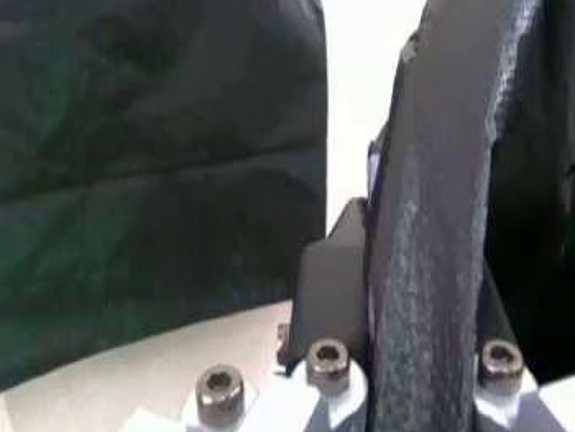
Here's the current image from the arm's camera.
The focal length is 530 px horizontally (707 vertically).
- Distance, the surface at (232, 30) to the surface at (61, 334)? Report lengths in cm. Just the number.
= 23.6
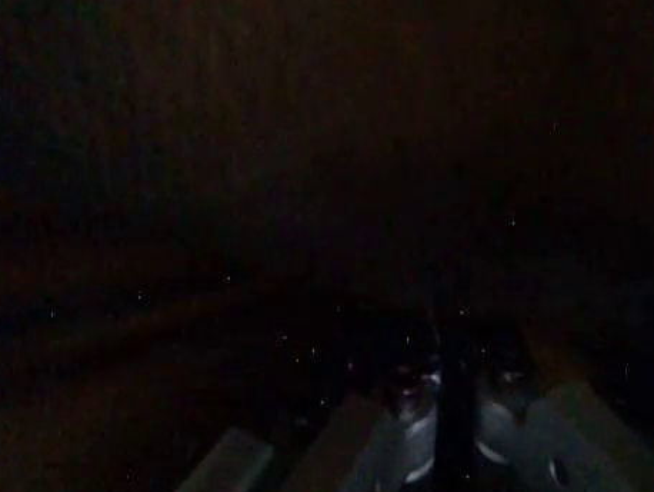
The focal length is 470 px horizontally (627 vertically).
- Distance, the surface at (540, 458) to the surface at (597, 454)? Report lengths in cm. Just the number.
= 1.4
